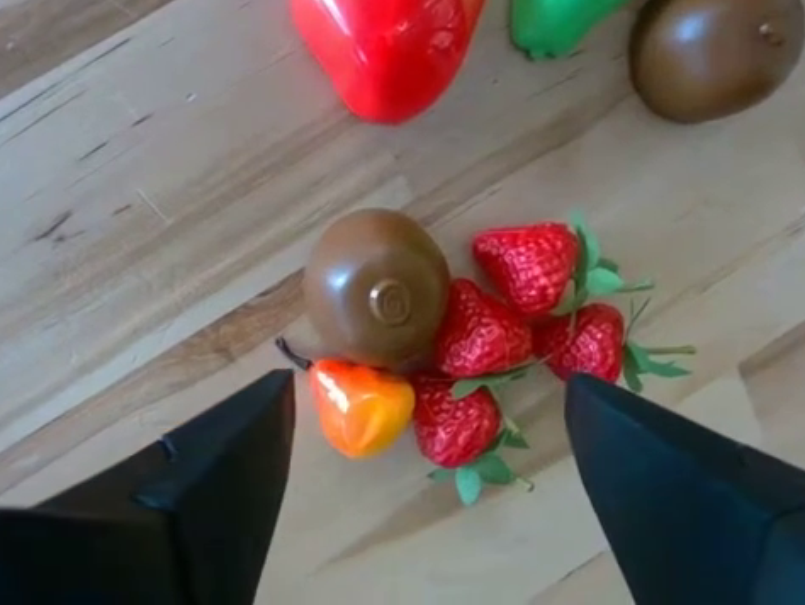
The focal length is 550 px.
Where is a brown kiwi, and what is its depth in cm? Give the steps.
Pixel: (374, 288)
Opposite edges: (350, 358), (401, 214)
Size in the image = √((401 − 350)² + (358 − 214)²) = 153 px
True size ≈ 4.8 cm
Depth = focal length × true size / size in the image = 550 × 4.8 / 153 = 17.3 cm
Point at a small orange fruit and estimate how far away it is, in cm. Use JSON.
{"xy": [359, 407], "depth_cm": 17.3}
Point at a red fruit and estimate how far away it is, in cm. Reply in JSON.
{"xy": [391, 50], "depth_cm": 15.2}
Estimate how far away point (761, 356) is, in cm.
23.4
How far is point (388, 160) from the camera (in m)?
0.183
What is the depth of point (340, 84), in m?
0.163
